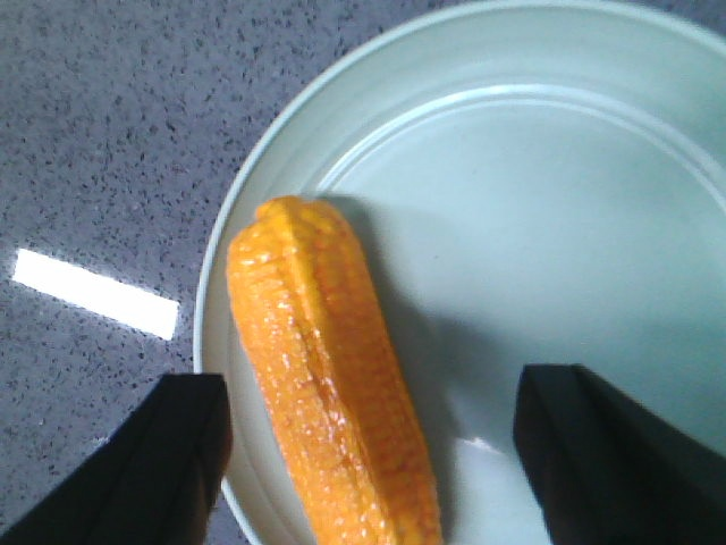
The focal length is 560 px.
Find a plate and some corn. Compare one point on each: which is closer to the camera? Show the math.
Plate: pixel (520, 156), depth ≈ 18.3 cm
Corn: pixel (311, 326), depth ≈ 16.3 cm
Depths: 16.3 < 18.3
Closer to the camera: corn
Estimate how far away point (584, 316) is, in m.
0.17
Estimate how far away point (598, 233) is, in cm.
17.3
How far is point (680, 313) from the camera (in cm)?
16.3
